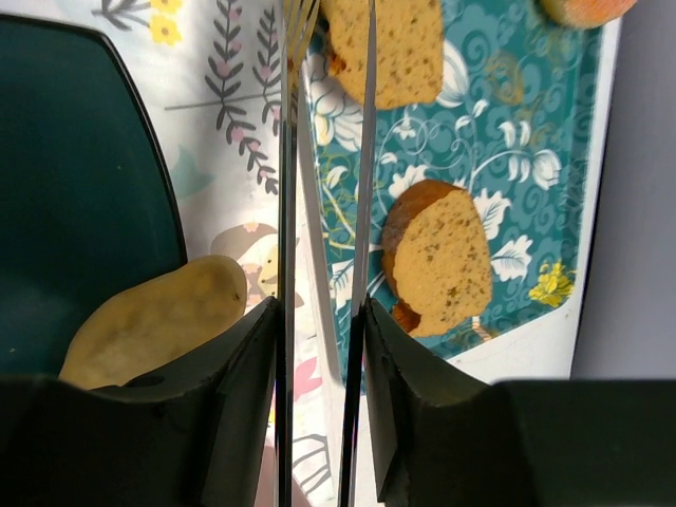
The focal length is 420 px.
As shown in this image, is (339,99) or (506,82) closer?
(339,99)

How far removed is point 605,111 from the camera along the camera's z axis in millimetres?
384

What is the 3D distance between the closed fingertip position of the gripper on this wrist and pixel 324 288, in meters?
0.145

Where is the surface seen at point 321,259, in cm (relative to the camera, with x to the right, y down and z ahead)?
(-1.1, 0.0, 28.6)

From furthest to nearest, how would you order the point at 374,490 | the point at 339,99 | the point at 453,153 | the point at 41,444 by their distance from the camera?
the point at 374,490
the point at 453,153
the point at 339,99
the point at 41,444

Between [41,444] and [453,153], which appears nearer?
[41,444]

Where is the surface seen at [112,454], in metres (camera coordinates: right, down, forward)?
(-0.025, 0.022, 0.046)

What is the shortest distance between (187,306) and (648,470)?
0.188m

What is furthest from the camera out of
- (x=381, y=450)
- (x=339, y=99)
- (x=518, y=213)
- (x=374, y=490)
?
(x=374, y=490)

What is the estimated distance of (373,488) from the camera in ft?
1.258

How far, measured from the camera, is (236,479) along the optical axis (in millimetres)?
86

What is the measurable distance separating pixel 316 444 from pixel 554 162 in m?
0.317

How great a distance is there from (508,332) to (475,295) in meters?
0.082

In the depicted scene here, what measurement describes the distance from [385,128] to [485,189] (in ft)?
0.361

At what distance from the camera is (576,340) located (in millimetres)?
493

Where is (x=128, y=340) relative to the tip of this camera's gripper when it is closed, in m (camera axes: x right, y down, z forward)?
(-0.091, 0.021, 0.042)

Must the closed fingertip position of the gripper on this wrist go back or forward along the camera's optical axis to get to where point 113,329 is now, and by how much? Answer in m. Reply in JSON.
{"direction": "forward", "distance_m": 0.042}

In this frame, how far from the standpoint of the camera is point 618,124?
1.334ft

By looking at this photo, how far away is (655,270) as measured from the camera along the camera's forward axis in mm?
411

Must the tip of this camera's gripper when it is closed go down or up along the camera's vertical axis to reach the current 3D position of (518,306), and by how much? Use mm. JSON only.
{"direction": "down", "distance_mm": 29}

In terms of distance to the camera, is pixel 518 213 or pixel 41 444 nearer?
pixel 41 444

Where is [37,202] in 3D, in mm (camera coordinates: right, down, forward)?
(-139, -27, 189)

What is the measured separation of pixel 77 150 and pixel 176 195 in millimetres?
54

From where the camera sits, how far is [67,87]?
0.178 meters

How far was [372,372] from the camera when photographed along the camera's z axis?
0.364 feet

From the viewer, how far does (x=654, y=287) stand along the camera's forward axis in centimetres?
41.4

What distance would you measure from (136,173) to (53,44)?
0.197 ft
